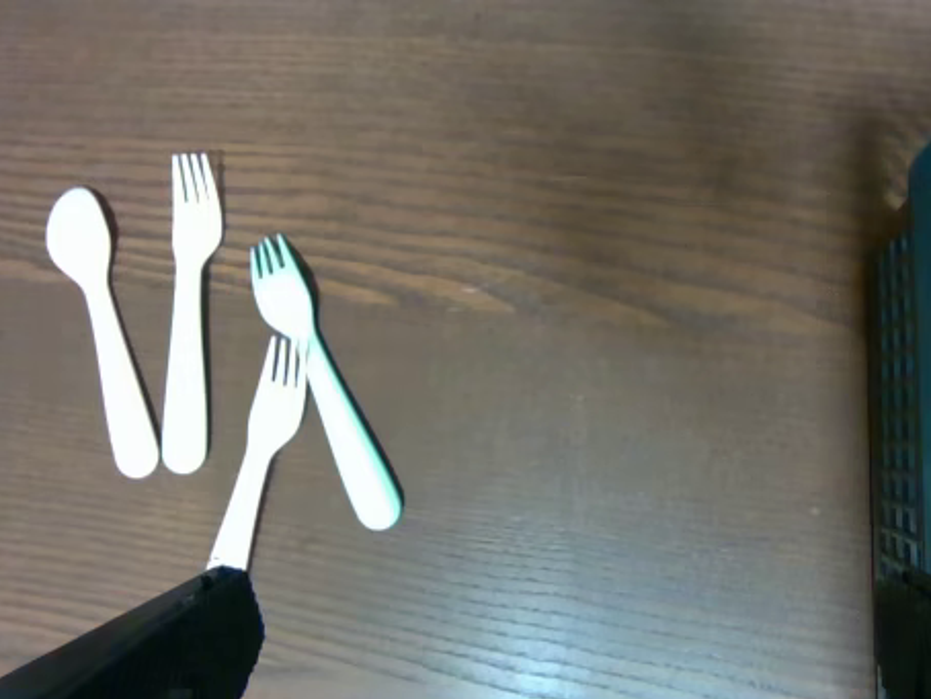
Straight-line distance, gripper fingertips to the fork seen at [281, 296]? Answer in centimeters. Roughly is fine. -> 29cm
How far is it, along the gripper's heading, from the fingertips to the spoon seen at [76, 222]? Answer in centimeters. Roughly is fine. -> 28cm
sideways offset the spoon vs gripper
Answer in centimeters. Roughly is fine. -> 26cm left
